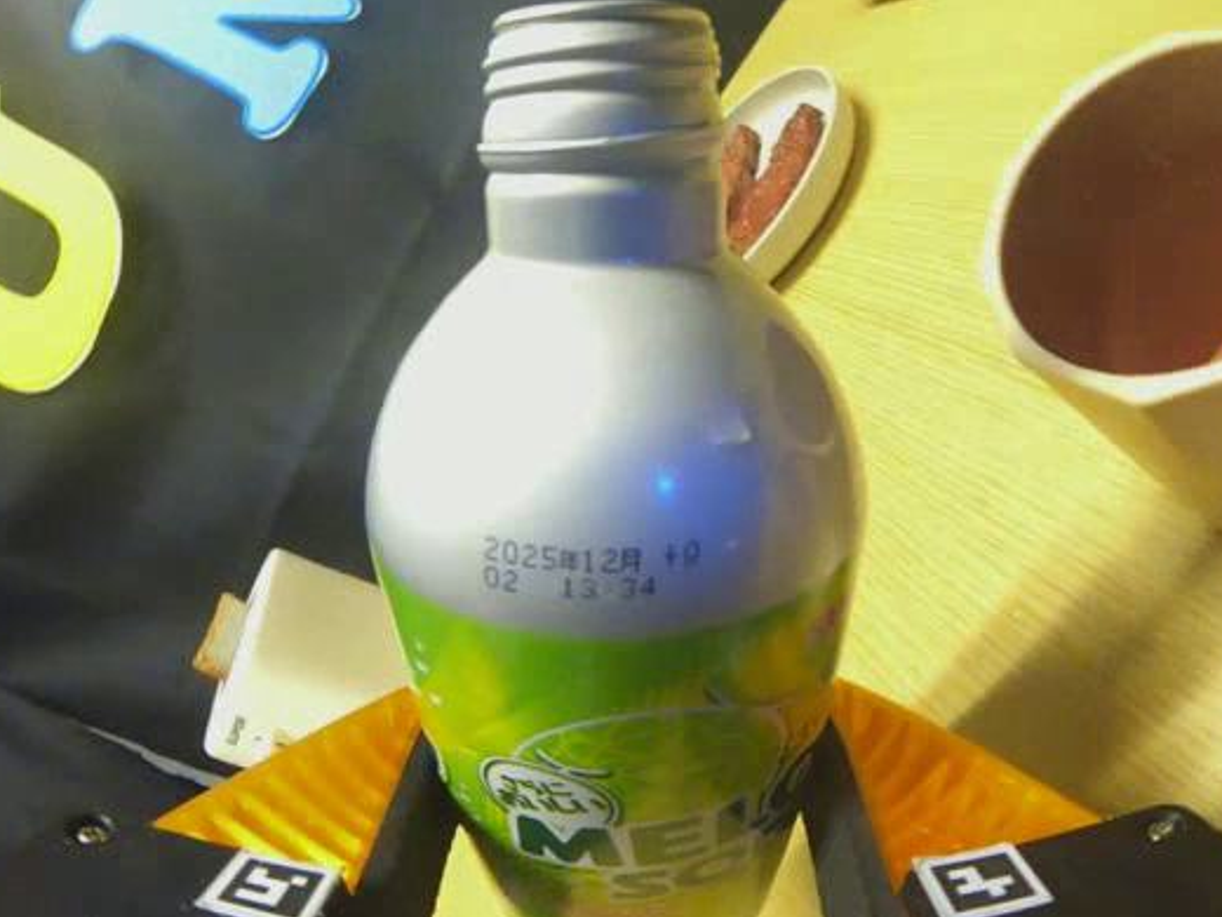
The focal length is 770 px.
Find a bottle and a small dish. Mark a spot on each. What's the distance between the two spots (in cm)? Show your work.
Bottle: pixel (614, 459), depth ≈ 7.7 cm
Small dish: pixel (760, 111), depth ≈ 57.9 cm
Offset across the image ≈ 27.8 cm
Depth offset = 57.9 - 7.7 = 50.2 cm
Total distance = sqrt(offset across the image^2 + depth offset^2) = sqrt(27.8^2 + 50.2^2) = 57.4 cm
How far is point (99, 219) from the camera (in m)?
0.623
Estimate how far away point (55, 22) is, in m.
0.551
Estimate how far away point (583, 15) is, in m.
0.077
